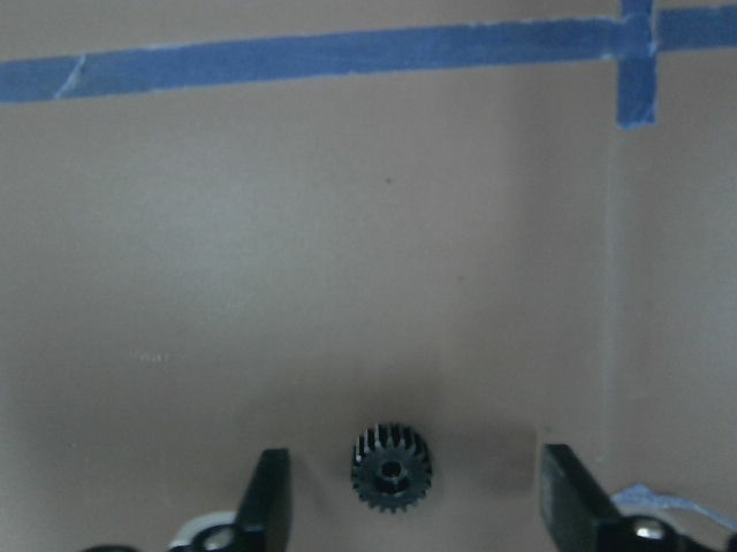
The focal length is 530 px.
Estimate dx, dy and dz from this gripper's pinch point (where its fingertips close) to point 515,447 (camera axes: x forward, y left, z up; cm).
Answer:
(-0.8, -2.8, 0.9)

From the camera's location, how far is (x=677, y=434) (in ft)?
0.498

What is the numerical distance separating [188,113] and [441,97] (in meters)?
0.063

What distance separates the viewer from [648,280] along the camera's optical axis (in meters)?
0.143

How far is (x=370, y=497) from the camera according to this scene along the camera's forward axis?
144mm

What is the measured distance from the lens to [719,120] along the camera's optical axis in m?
0.135

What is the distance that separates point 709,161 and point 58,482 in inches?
7.81

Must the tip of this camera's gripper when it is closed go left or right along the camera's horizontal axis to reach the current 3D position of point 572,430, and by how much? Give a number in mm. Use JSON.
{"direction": "right", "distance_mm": 44}

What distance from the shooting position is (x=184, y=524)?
0.155 m

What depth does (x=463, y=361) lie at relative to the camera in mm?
147

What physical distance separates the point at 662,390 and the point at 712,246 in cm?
4.2

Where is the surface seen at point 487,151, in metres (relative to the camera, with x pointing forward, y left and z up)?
(0.136, -0.030, 0.032)

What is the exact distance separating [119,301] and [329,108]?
0.247ft

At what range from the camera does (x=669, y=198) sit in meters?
0.139

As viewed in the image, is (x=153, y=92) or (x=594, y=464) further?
(x=594, y=464)

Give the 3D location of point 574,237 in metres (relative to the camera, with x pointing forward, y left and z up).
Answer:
(0.141, -0.053, 0.011)

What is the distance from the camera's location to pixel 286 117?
13.4 cm

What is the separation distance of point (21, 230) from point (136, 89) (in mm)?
48

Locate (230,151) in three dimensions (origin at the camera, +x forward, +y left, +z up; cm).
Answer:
(13.5, 3.6, 3.2)

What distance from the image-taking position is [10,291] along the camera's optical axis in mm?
141

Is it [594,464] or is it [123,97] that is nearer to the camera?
[123,97]

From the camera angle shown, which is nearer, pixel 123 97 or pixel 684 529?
pixel 123 97

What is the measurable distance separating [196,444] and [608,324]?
0.119m

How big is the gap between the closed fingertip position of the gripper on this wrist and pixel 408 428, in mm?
19
